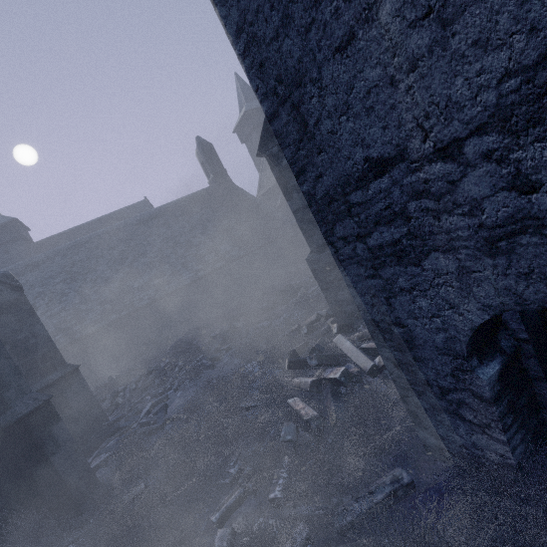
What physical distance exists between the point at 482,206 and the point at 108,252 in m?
23.3

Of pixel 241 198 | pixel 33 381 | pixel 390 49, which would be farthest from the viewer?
pixel 241 198

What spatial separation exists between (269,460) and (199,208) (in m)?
22.4

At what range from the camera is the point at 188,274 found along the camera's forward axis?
19603mm

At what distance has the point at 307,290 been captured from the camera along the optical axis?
49.0ft

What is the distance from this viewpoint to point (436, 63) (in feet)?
5.89

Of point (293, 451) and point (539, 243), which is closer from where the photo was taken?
point (539, 243)

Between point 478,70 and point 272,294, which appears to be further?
point 272,294

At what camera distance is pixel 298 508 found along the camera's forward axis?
11.4 feet

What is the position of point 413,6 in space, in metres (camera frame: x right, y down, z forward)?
(0.75, -1.43, 1.77)

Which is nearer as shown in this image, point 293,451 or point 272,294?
point 293,451

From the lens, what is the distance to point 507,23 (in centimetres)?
149

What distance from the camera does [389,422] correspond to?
4.01m

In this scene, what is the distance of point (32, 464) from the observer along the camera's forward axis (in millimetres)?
5101

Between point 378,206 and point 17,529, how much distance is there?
738 centimetres

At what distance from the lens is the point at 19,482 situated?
514 cm

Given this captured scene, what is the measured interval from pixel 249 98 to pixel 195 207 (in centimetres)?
1685

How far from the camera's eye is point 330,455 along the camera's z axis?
155 inches

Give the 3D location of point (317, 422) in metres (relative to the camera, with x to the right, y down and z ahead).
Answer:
(0.64, 2.21, 4.65)

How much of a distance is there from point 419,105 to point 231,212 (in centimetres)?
2275

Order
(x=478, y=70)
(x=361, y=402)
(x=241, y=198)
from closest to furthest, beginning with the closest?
(x=478, y=70)
(x=361, y=402)
(x=241, y=198)

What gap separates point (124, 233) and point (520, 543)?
81.6 ft

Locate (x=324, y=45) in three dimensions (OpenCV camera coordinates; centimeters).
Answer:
(36, -163, 234)
